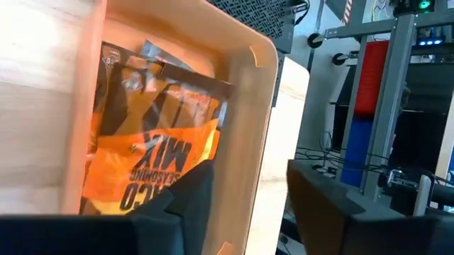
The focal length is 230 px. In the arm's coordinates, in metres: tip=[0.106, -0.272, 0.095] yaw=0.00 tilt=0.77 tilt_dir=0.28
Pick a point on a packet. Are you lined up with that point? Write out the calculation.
Packet: pixel (130, 163)
Going straight down, the gripper lands at: (150, 135)
Gap right in the image: about -0.036 m
Gap up in the image: about -0.005 m
Image right, in the arm's axes = (cos(yaw), sin(yaw)) = (cos(0.00), sin(0.00)) = (1.000, 0.000)
Image up, in the arm's axes = (-sin(yaw), cos(yaw)) = (0.000, 1.000)
Move = gap right * image right + gap up * image up = -0.036 * (1.000, 0.000) + (-0.005) * (0.000, 1.000) = (-0.036, -0.005) m
Goal = tip + move = (0.106, -0.272) + (-0.036, -0.005) = (0.070, -0.277) m
Distance to move = sqrt((-0.036)^2 + (-0.005)^2) = 0.036 m
Lined up (within 0.02 m)? 0.036 >= 0.02, so no
